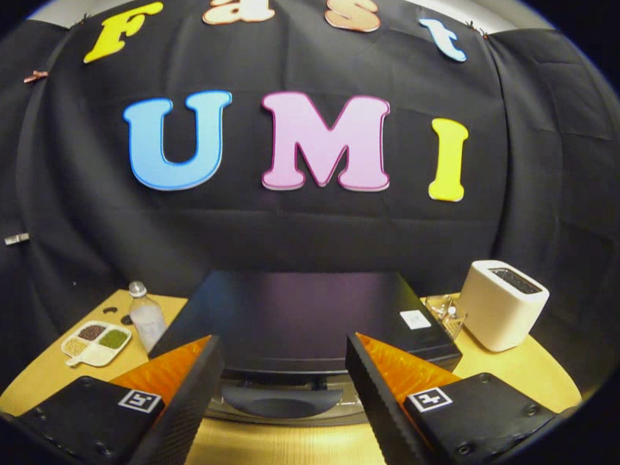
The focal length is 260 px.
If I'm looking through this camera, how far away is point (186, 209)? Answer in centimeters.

About 65.3 centimeters.

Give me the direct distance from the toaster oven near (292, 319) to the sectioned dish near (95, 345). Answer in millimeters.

~438 millimeters

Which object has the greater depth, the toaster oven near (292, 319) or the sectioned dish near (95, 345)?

The sectioned dish is more distant.

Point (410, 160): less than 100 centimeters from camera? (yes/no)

Yes

